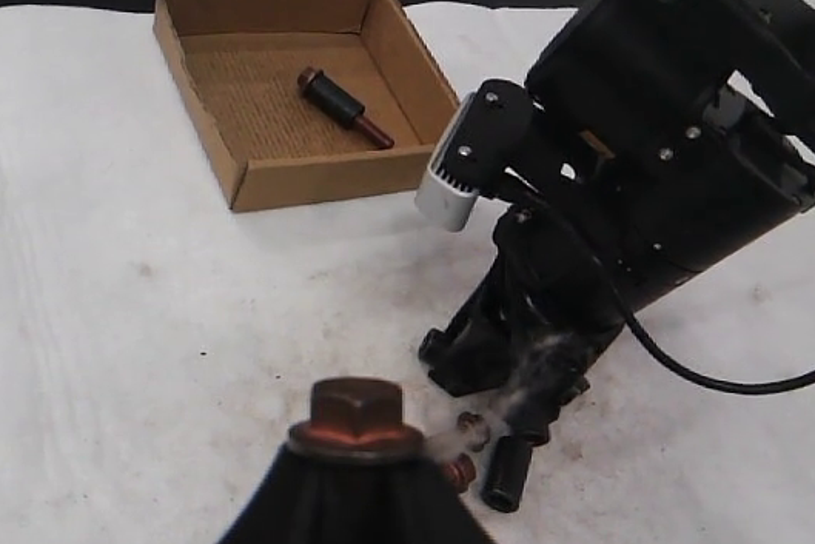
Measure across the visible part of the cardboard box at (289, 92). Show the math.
Real span ≈ 17.1 cm
Opposite edges: (182, 92), (453, 92)
Apparent span = 453 - 182 = 271 px
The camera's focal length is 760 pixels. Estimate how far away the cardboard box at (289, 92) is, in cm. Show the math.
Depth = focal length × real span / apparent span = 760 × 17.1 / 271 = 48.0 cm
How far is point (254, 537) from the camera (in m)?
0.087
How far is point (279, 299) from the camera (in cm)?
40.1
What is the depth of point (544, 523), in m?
0.376
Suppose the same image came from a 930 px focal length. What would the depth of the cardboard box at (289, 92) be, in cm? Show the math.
Depth = focal length × real span / apparent span = 930 × 17.1 / 271 = 58.7 cm
